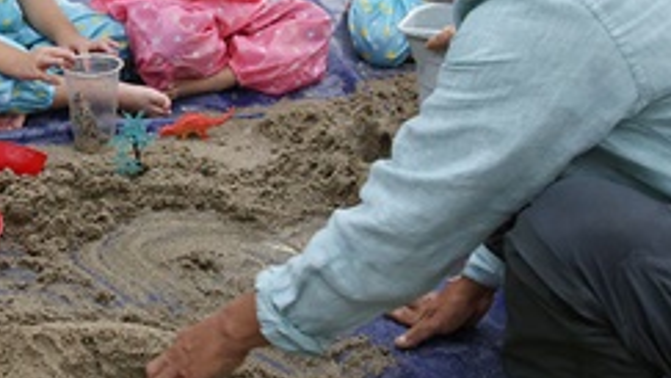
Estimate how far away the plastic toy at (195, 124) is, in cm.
257.6
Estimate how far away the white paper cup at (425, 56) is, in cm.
218.6
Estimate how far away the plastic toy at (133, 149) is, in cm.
247.5
